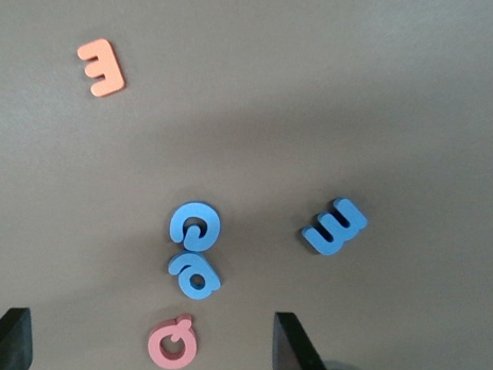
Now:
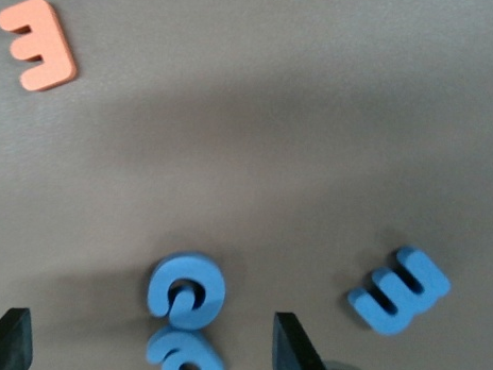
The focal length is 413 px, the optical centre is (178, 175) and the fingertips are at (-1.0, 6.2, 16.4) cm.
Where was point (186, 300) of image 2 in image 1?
[194, 232]
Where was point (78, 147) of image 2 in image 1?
[124, 132]
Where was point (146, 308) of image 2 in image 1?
[168, 237]
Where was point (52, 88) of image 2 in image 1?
[109, 95]
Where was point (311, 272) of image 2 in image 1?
[277, 215]
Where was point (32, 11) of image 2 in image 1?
[99, 47]
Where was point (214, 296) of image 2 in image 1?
[212, 229]
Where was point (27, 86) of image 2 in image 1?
[94, 93]
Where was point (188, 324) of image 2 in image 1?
[196, 248]
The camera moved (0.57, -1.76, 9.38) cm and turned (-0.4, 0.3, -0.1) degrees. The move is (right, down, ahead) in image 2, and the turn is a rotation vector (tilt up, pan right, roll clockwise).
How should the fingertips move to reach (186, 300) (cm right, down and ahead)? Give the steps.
Match in image 1: (194, 232)
Lens distortion: small
With the camera's turn undone = (194, 232) rotated by (0.4, -0.3, 0.1) degrees = (192, 229)
Parallax in y = 229 - 300 = -71 px
Pixels from centre = 229 - 175 = 54 px
Depth = (focal length * move down - pixels from centre * move ahead) / parallax = (413 * (-1.76) - 54 * 9.38) / (-71) = (-726.88 - 506.52) / (-71) = -1233.4 / (-71) = 17.4 cm
Right of the camera = (x - centre x) * depth / focal length = (186 - 178) * 17.4 / 413 = 0.3 cm
Down from the camera = (y - centre y) * depth / focal length = (300 - 175) * 17.4 / 413 = 5.3 cm
Offset = (right, down, depth) - fingertips = (0.3, 5.3, 17.4) - (-1.0, 6.2, 16.4) = (1.3, -0.9, 1.0) cm
Is that point where the fingertips would close? maybe
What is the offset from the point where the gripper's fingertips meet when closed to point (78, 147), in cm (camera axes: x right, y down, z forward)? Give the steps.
Match in image 1: (124, 132)
Lens distortion: small
With the camera's turn undone = (124, 132) rotated by (0.4, -0.3, 0.1) degrees = (122, 129)
Parallax in x = 122 - 78 = 44 px
Pixels from centre = 122 - 178 = -56 px
Depth = (focal length * move right - pixels from centre * move ahead) / parallax = (413 * 0.57 - (-56) * 9.38) / 44 = (235.41 - (-525.28)) / 44 = 760.69 / 44 = 17.3 cm
Right of the camera = (x - centre x) * depth / focal length = (78 - 178) * 17.3 / 413 = -4.2 cm
Down from the camera = (y - centre y) * depth / focal length = (147 - 175) * 17.3 / 413 = -1.2 cm
Offset = (right, down, depth) - fingertips = (-4.2, -1.2, 17.3) - (-1.0, 6.2, 16.4) = (-3.2, -7.4, 0.9) cm
Is that point where the fingertips would close? no
